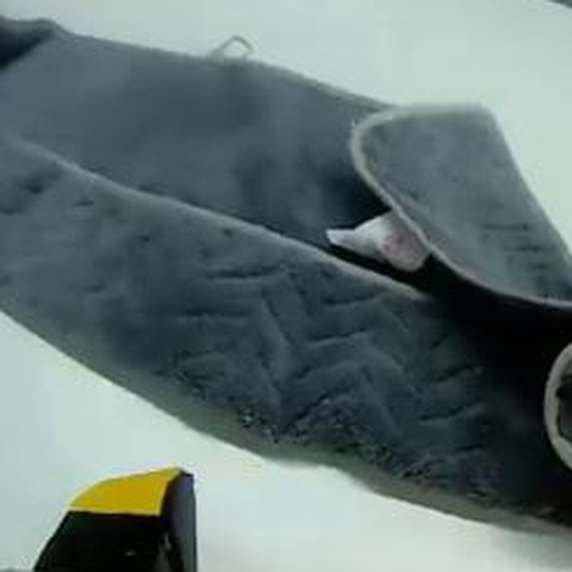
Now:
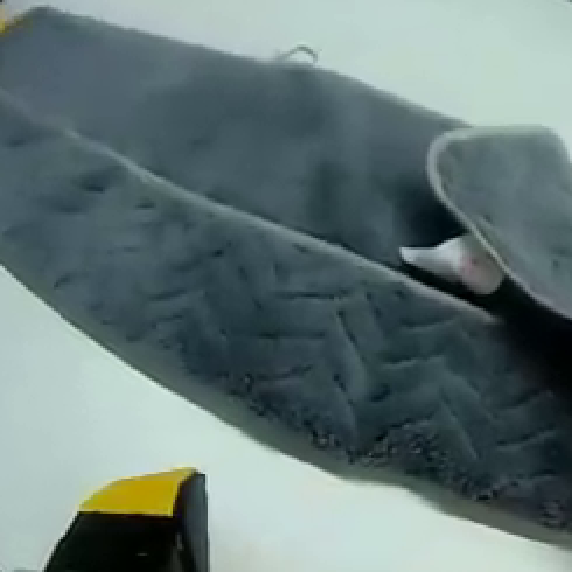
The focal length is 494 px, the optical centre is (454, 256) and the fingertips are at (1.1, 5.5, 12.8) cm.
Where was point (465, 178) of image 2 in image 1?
[390, 157]
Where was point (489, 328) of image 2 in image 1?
[416, 304]
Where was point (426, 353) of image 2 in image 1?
[348, 330]
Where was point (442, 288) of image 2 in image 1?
[368, 267]
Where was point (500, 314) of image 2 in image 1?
[428, 290]
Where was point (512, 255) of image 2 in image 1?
[437, 231]
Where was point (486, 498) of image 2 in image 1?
[413, 475]
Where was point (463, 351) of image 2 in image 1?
[388, 327]
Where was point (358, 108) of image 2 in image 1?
[289, 97]
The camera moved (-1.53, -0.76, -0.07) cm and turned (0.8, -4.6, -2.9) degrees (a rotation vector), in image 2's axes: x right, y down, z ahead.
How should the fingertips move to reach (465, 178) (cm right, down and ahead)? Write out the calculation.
In image 1: (390, 157)
Lens distortion: small
With the camera's turn undone = (390, 157) rotated by (-0.8, 4.6, 2.9) degrees = (435, 163)
Shift in x = 435 - 465 = -30 px
Pixels from centre = 435 - 454 = -19 px
Depth = (focal length · move right - pixels from centre · move ahead) / shift = (494 · (-1.53) - (-19) · (-0.07)) / (-30) = (-755.82 - 1.33) / (-30) = -757.15 / (-30) = 25.2 cm
Right of the camera = (x - centre x) · depth / focal length = (465 - 454) · 25.2 / 494 = 0.6 cm
Down from the camera = (y - centre y) · depth / focal length = (178 - 256) · 25.2 / 494 = -4.0 cm
Offset = (right, down, depth) - fingertips = (0.6, -4.0, 25.2) - (1.1, 5.5, 12.8) = (-0.5, -9.5, 12.4) cm
Between the fingers? no
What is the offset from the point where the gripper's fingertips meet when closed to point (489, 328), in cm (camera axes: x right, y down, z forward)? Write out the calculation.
In image 1: (416, 304)
Lens distortion: small
With the camera's turn undone = (416, 304) rotated by (-0.8, 4.6, 2.9) degrees = (453, 310)
Shift in x = 453 - 489 = -36 px
Pixels from centre = 453 - 454 = -1 px
Depth = (focal length · move right - pixels from centre · move ahead) / shift = (494 · (-1.53) - (-1) · (-0.07)) / (-36) = (-755.82 - 0.07) / (-36) = -755.89 / (-36) = 21.0 cm
Right of the camera = (x - centre x) · depth / focal length = (489 - 454) · 21.0 / 494 = 1.5 cm
Down from the camera = (y - centre y) · depth / focal length = (328 - 256) · 21.0 / 494 = 3.1 cm
Offset = (right, down, depth) - fingertips = (1.5, 3.1, 21.0) - (1.1, 5.5, 12.8) = (0.4, -2.4, 8.2) cm
Between the fingers? no
